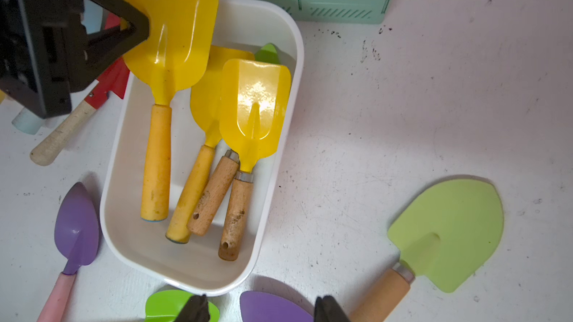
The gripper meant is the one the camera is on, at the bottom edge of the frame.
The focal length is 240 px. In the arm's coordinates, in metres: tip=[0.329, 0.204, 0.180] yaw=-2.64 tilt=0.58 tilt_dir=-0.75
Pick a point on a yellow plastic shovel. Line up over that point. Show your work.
Yellow plastic shovel: pixel (254, 94)
Spot straight below the gripper: (300, 237)
Offset right in the picture ~ -0.042 m
Offset up in the picture ~ 0.136 m
Picture right, in the arm's axes = (cos(yaw), sin(yaw)) = (cos(-2.64), sin(-2.64)) = (-0.877, -0.481)
Picture up, in the arm's axes = (-sin(yaw), cos(yaw)) = (0.481, -0.877)
Move = offset right * picture right + offset up * picture up = -0.042 * (-0.877, -0.481) + 0.136 * (0.481, -0.877) = (0.102, -0.099) m
Target = tip + move = (0.329, 0.204) + (0.102, -0.099) = (0.431, 0.105) m
Distance to move = sqrt(0.102**2 + (-0.099)**2) = 0.142 m
Lined up already (within 0.02 m)? 0.142 >= 0.02, so no
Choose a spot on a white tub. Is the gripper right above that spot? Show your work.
White tub: pixel (252, 23)
Spot straight below the gripper: (300, 237)
Offset right in the picture ~ -0.042 m
Offset up in the picture ~ 0.201 m
Picture right, in the arm's axes = (cos(yaw), sin(yaw)) = (cos(-2.64), sin(-2.64)) = (-0.877, -0.481)
Picture up, in the arm's axes = (-sin(yaw), cos(yaw)) = (0.481, -0.877)
Move = offset right * picture right + offset up * picture up = -0.042 * (-0.877, -0.481) + 0.201 * (0.481, -0.877) = (0.134, -0.156) m
Target = tip + move = (0.329, 0.204) + (0.134, -0.156) = (0.463, 0.048) m
Distance to move = sqrt(0.134**2 + (-0.156)**2) = 0.206 m
Lined up (within 0.02 m)? 0.206 >= 0.02, so no
